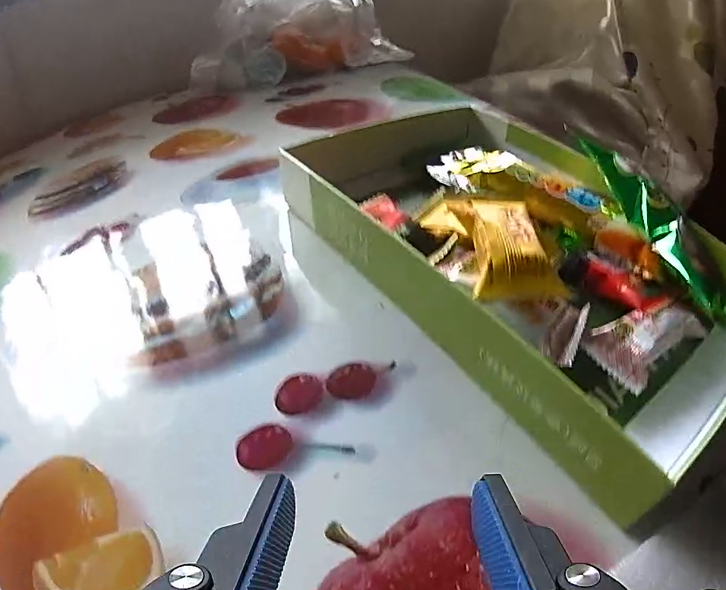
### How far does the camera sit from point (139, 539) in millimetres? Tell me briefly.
127 millimetres from the camera.

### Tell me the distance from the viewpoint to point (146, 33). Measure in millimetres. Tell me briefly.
Roughly 482 millimetres from the viewpoint.

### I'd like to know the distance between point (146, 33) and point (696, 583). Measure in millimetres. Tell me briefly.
I'd say 690 millimetres.

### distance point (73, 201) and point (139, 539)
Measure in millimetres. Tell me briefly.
About 284 millimetres, straight-line.

